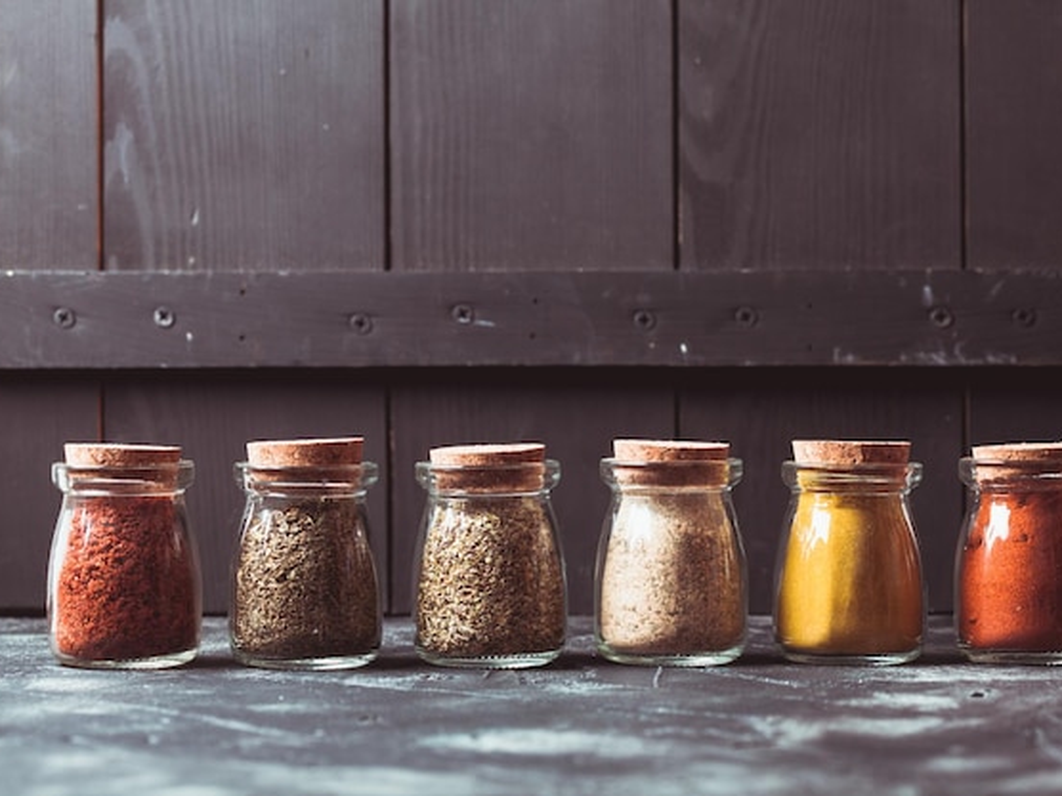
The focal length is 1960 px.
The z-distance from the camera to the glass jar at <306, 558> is 0.775 metres.
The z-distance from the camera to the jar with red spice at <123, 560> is 0.778 metres.
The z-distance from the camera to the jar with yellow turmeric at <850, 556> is 0.784 metres.
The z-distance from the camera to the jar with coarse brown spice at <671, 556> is 0.778 metres.
